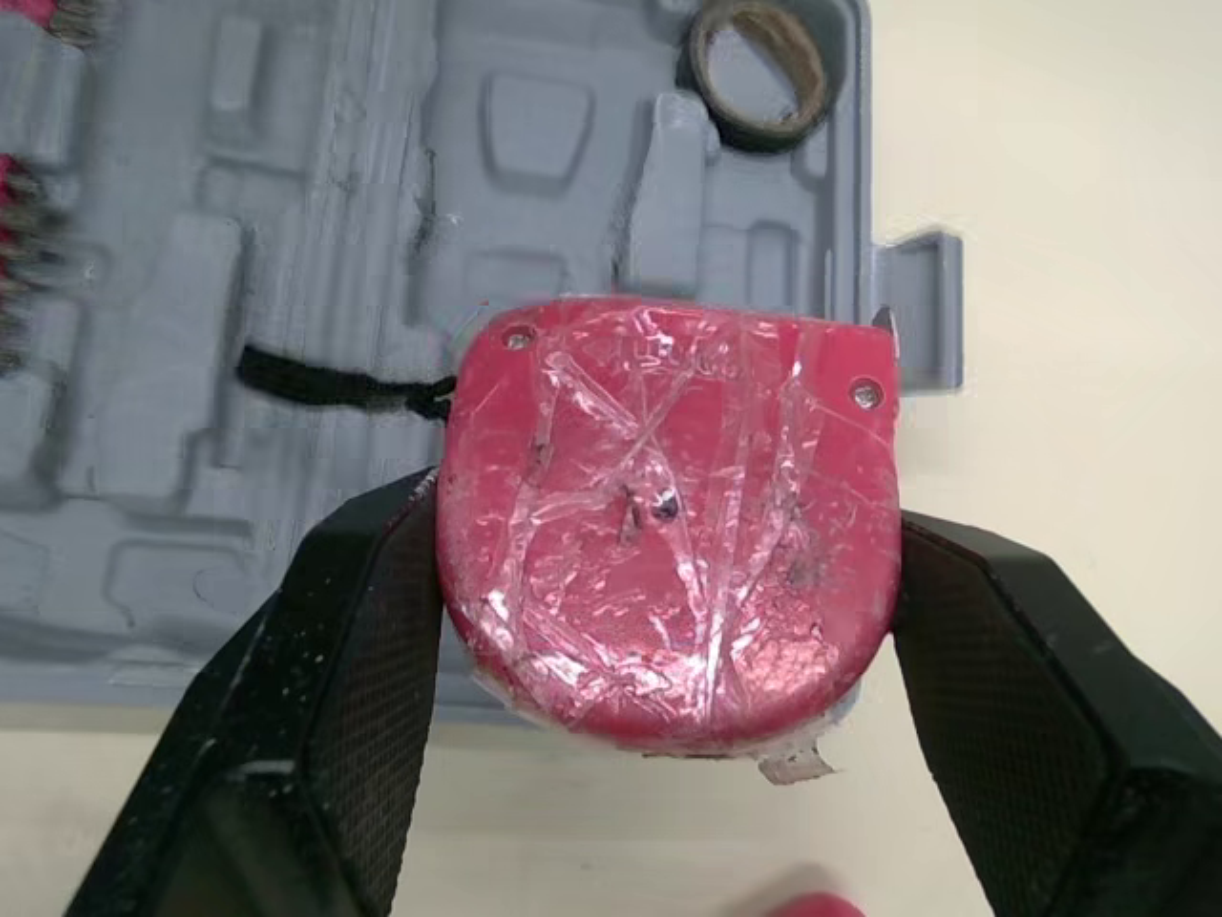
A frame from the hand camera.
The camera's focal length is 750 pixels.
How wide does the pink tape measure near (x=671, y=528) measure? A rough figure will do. 6 cm
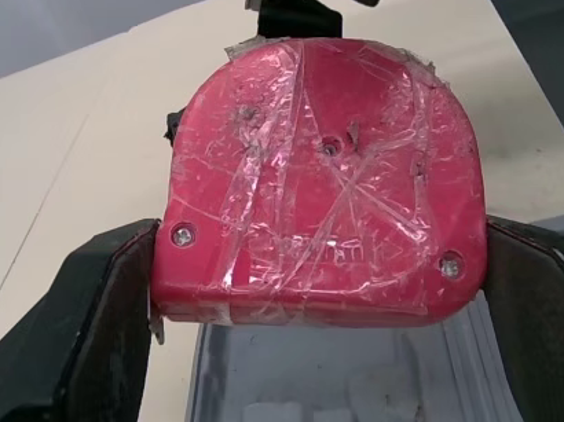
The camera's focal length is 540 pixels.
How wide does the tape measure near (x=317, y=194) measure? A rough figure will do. 6 cm
